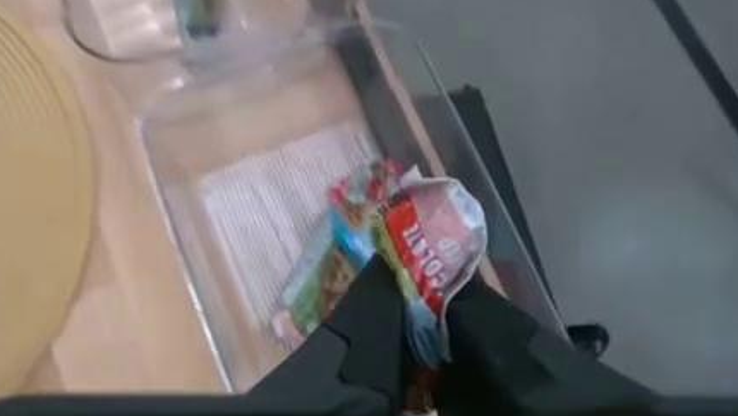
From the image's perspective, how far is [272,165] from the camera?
1.195 ft

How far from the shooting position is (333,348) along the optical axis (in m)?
0.07

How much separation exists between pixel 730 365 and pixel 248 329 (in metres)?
1.48

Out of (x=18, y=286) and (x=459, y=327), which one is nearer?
(x=459, y=327)

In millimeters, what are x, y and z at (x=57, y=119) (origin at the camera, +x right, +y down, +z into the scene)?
(-199, -57, 344)

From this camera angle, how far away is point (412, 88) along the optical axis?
1.223ft

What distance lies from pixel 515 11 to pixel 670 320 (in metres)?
0.89

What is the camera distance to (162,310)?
1.078 feet

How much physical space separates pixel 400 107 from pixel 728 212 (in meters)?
1.47

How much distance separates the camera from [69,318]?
0.32 metres

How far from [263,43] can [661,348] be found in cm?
134.3

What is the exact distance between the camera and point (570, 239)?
138.9 centimetres

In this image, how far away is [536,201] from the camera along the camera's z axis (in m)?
1.39

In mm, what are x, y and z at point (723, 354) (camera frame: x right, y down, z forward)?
(876, 362, 1408)

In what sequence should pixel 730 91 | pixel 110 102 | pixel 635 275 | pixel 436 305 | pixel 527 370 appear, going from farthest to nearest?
pixel 730 91
pixel 635 275
pixel 110 102
pixel 436 305
pixel 527 370

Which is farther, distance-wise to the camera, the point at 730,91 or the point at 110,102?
the point at 730,91

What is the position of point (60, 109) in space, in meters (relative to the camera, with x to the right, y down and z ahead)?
(-0.199, -0.064, 0.347)

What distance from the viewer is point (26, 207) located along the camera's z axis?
1.074 ft

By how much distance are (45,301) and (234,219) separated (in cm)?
11.8

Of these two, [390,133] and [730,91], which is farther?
[730,91]

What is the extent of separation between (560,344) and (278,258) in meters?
0.29

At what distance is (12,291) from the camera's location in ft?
1.03

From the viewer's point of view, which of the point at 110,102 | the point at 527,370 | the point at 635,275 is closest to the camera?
the point at 527,370
